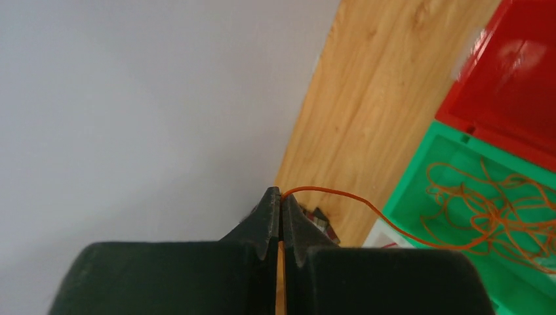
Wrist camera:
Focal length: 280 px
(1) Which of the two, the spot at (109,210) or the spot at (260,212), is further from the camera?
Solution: The spot at (109,210).
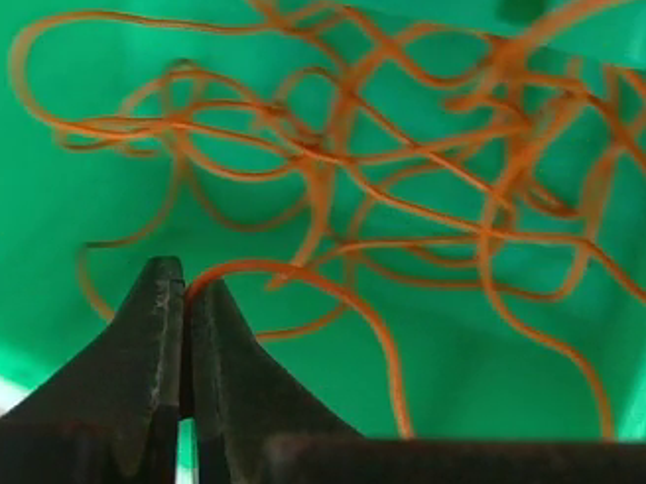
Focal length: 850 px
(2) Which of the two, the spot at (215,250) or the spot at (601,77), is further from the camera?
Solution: The spot at (215,250).
